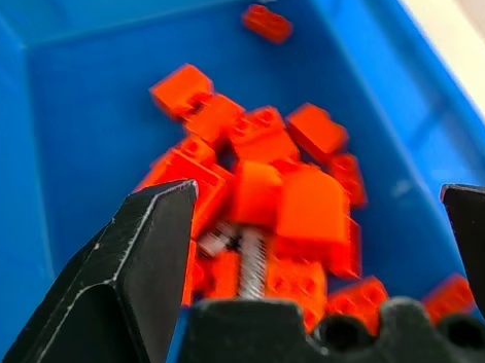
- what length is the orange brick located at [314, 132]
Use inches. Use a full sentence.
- End to end, the orange brick located at [314, 132] spans about 1.3 in.
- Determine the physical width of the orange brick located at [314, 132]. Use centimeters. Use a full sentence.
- The orange brick located at [314, 132] measures 2.4 cm across.
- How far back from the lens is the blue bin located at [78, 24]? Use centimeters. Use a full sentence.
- The blue bin located at [78, 24] appears at a camera distance of 25.6 cm.
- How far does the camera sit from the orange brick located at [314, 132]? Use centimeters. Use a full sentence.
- The z-distance from the camera to the orange brick located at [314, 132] is 23.2 cm.
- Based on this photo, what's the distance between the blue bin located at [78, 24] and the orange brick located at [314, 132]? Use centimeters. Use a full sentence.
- In the real scene, the blue bin located at [78, 24] and the orange brick located at [314, 132] are separated by 16.8 cm, point to point.
